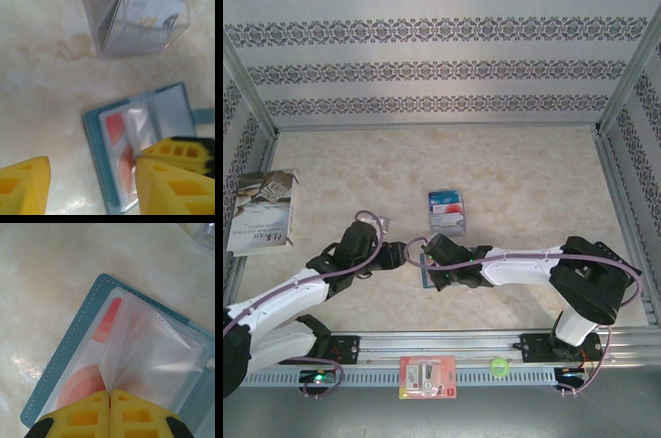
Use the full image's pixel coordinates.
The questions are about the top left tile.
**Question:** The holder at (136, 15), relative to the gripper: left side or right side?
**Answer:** right

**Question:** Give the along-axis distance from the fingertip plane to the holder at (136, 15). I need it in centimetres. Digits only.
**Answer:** 13.6

